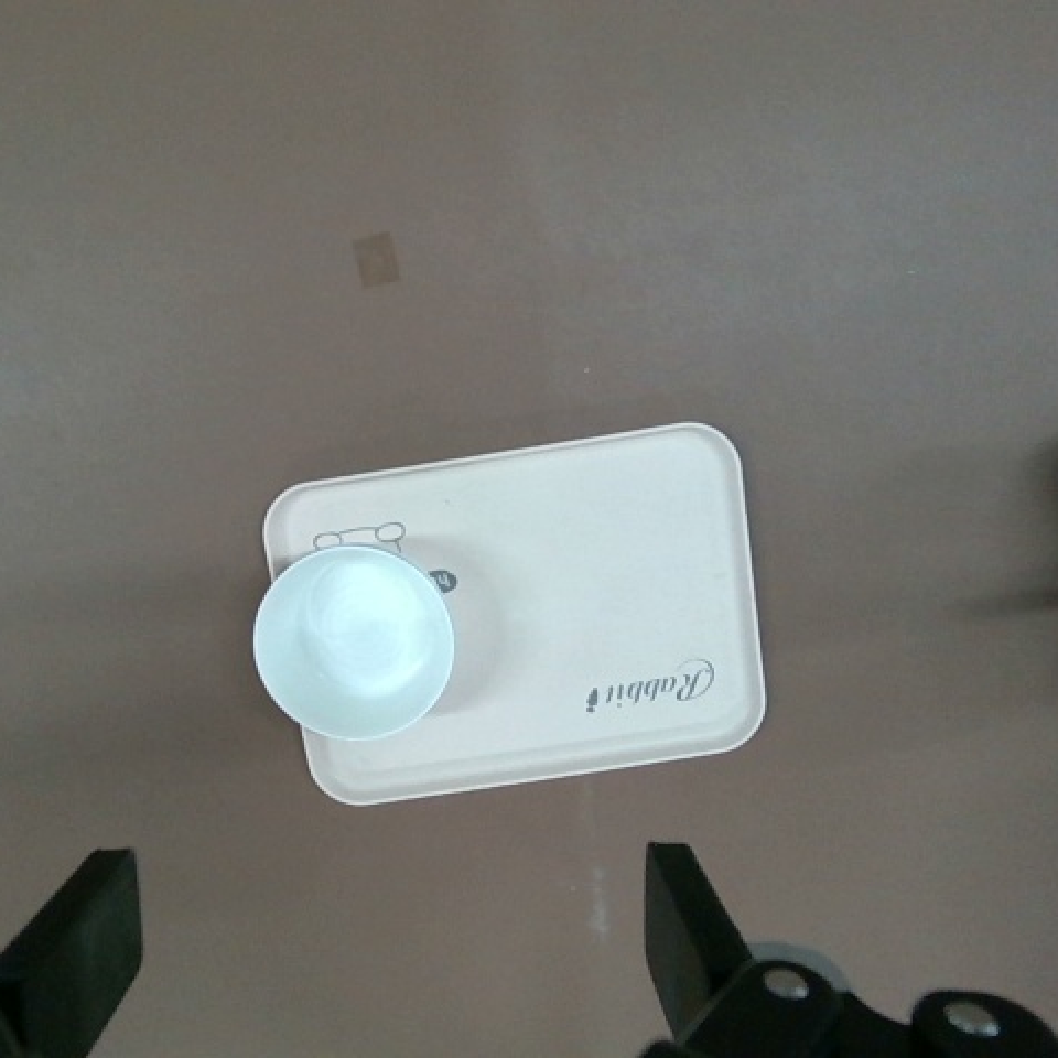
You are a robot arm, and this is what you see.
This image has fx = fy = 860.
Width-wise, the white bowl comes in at 12 cm.
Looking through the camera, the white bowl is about 54 cm away.
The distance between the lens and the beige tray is 55 cm.
